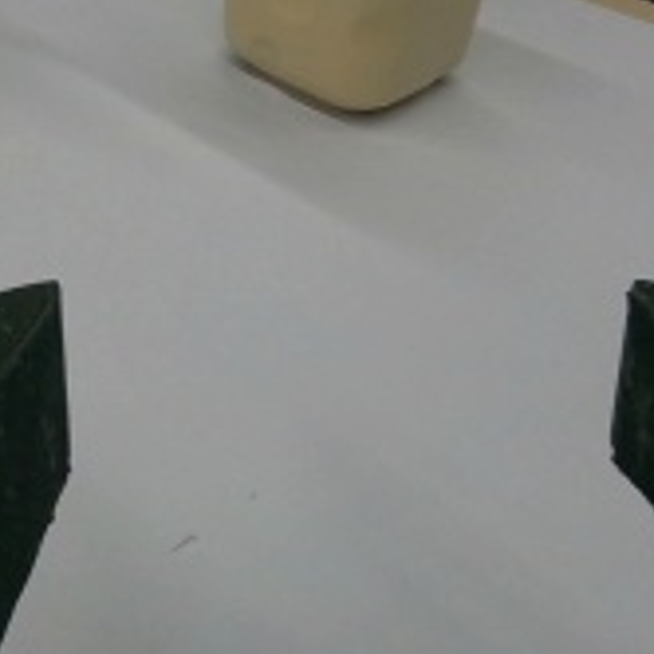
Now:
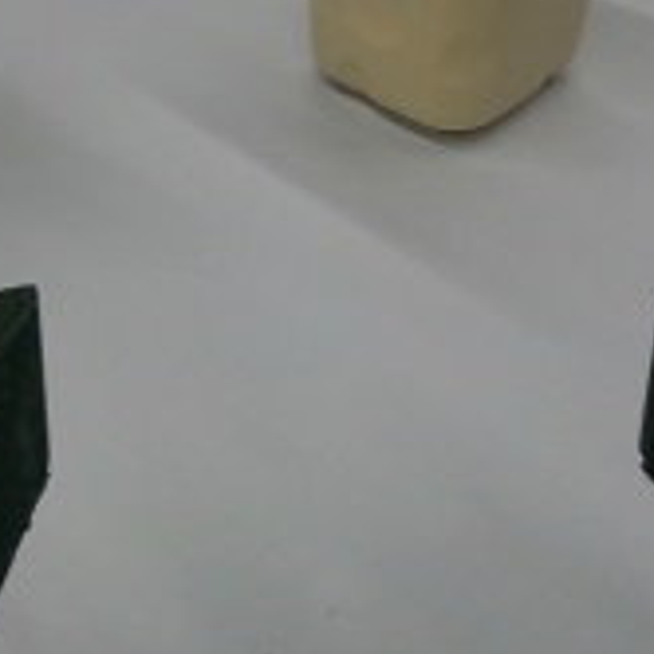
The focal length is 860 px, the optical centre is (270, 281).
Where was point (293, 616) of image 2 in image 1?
[217, 497]
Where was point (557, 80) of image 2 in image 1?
[445, 81]
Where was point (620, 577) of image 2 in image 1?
[525, 467]
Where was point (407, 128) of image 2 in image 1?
[313, 107]
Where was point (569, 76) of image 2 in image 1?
[455, 79]
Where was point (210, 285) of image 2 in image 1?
[126, 217]
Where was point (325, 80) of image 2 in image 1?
[234, 62]
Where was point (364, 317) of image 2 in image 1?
[278, 252]
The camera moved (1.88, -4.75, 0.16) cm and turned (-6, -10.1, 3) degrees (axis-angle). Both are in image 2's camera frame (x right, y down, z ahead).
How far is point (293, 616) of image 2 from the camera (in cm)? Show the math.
Match in image 1: (217, 497)
Lens distortion: small
With the camera's turn undone = (217, 497) rotated by (6, 10.1, -3) degrees = (378, 403)
Shift in y = 403 − 616 = -213 px
Pixels from centre = 403 − 281 = 122 px
Depth = (focal length × move down − pixels from centre × move ahead) ÷ shift = (860 × (-4.75) − 122 × 0.16) ÷ (-213) = (-4085 − 19.52) ÷ (-213) = -4104.52 ÷ (-213) = 19.3 cm
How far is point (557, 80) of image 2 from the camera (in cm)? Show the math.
Match in image 1: (445, 81)
Lens distortion: small
With the camera's turn undone = (445, 81) rotated by (6, 10.1, -3) degrees = (605, -45)
Shift in y = -45 − 80 = -125 px
Pixels from centre = -45 − 281 = -326 px
Depth = (focal length × move down − pixels from centre × move ahead) ÷ shift = (860 × (-4.75) − (-326) × 0.16) ÷ (-125) = (-4085 − (-52.16)) ÷ (-125) = -4032.84 ÷ (-125) = 32.3 cm
